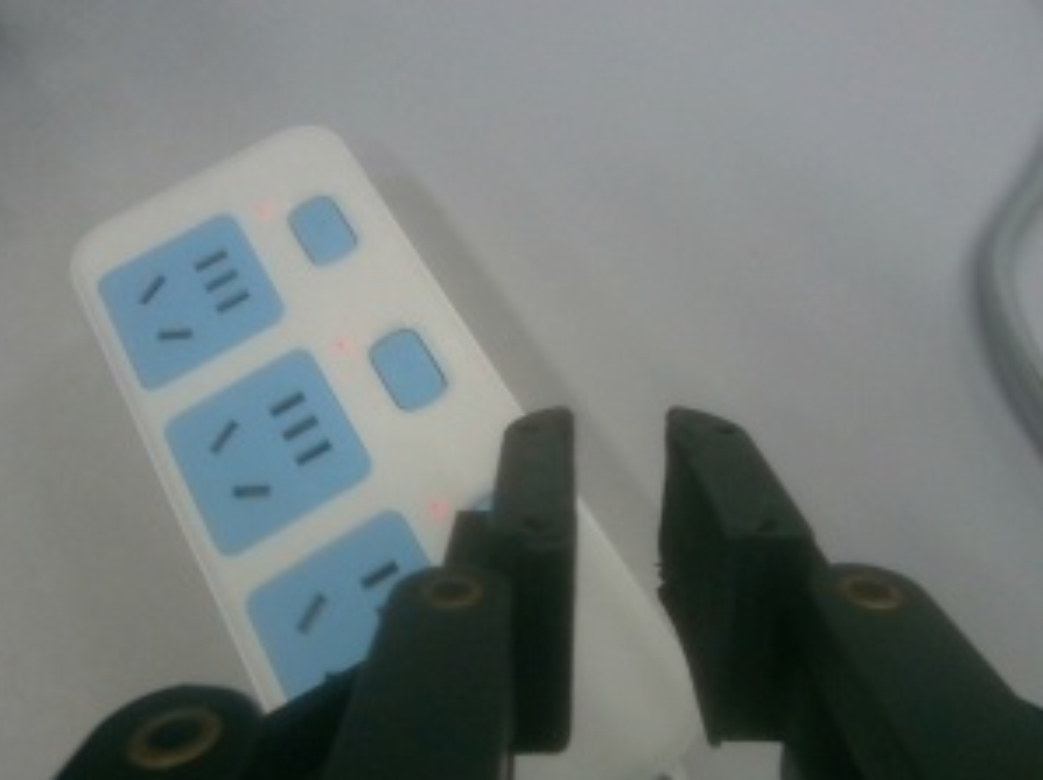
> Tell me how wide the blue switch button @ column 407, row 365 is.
1.2 cm
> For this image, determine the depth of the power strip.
15.8 cm
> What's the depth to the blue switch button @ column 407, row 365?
16.1 cm
